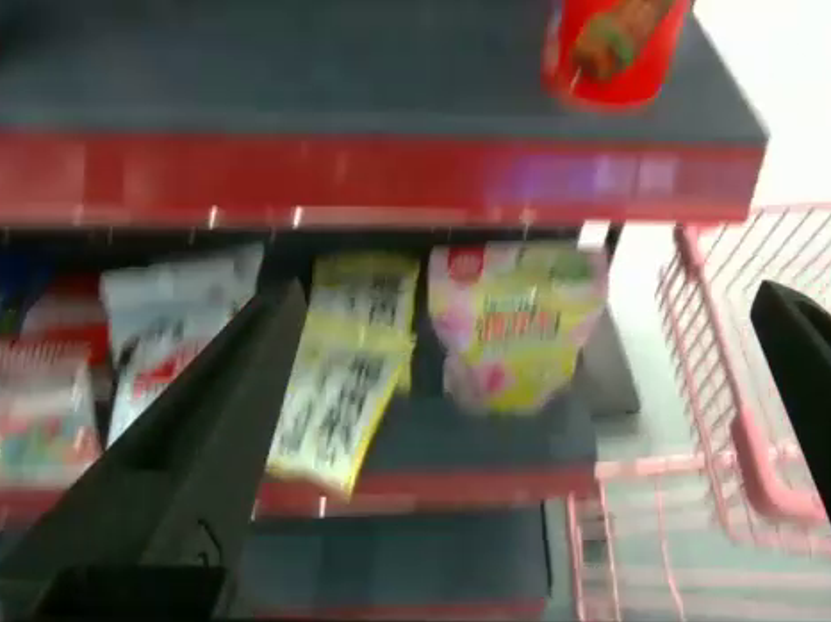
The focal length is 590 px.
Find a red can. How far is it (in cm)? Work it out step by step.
Location: (612, 34)
Edges: (544, 54), (673, 54)
Size in pixels = 673 - 544 = 129 px
Physical size ≈ 6.2 cm
Depth = focal length × physical size / size in pixels = 590 × 6.2 / 129 = 28.4 cm
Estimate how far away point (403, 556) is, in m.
0.936
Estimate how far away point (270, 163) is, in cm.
27.8
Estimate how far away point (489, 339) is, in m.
0.578
